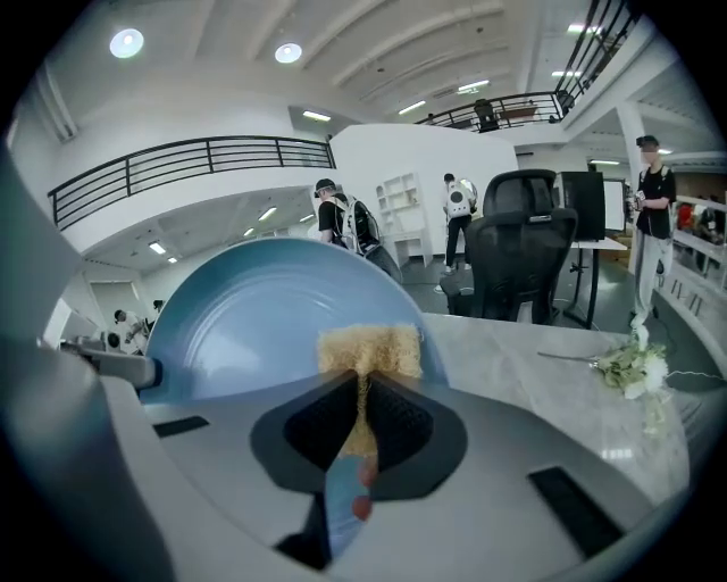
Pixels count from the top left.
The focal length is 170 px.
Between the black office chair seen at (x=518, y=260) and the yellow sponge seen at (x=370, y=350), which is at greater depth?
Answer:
black office chair
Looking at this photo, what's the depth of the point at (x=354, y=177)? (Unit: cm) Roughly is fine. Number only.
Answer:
358
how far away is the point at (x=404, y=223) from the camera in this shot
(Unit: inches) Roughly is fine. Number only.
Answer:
136
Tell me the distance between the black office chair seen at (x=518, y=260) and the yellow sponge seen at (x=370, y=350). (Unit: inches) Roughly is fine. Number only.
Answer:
28
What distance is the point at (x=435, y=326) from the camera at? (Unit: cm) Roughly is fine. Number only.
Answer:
51
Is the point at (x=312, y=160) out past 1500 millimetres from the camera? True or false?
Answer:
true
